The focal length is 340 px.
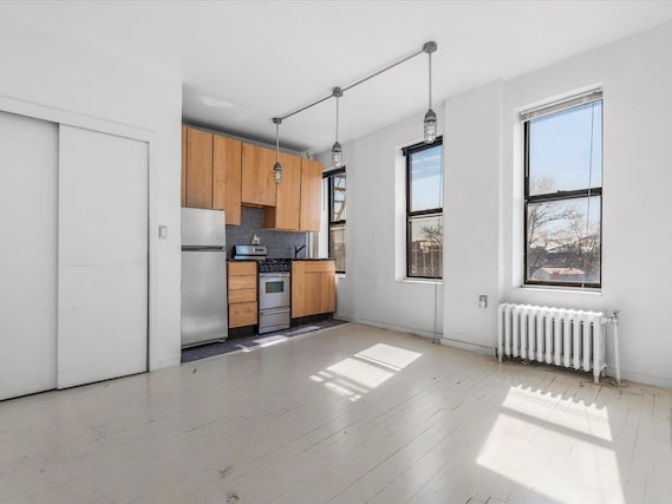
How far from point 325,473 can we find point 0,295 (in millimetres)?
2746

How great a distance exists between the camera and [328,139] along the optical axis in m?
5.48

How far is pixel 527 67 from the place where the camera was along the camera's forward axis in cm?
333

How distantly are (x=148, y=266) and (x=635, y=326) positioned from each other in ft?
14.2

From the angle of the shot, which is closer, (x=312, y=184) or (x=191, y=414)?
(x=191, y=414)

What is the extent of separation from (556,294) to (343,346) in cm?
229

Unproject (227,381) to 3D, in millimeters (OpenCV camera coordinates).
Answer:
(-940, 1126, 2981)

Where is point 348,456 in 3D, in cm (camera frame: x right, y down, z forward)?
(7, 111, 186)

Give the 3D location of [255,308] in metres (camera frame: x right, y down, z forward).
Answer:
(-1.11, 0.78, 4.75)

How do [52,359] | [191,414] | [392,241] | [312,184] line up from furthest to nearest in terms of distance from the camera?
1. [312,184]
2. [392,241]
3. [52,359]
4. [191,414]

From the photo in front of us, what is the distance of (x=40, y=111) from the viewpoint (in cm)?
273

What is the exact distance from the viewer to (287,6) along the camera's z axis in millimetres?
2521

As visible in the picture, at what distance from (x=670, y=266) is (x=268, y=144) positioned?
5.16 m

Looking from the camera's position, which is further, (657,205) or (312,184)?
(312,184)

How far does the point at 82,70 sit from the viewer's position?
2915mm

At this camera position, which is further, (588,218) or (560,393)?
(588,218)

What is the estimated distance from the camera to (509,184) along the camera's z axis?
140 inches

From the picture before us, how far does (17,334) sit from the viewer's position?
267cm

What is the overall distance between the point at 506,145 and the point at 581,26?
3.66ft

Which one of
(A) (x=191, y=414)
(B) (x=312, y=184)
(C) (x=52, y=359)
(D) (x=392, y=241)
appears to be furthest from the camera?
(B) (x=312, y=184)

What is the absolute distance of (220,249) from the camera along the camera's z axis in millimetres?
4326

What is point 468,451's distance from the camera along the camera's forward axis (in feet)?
6.22

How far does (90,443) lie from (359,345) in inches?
106
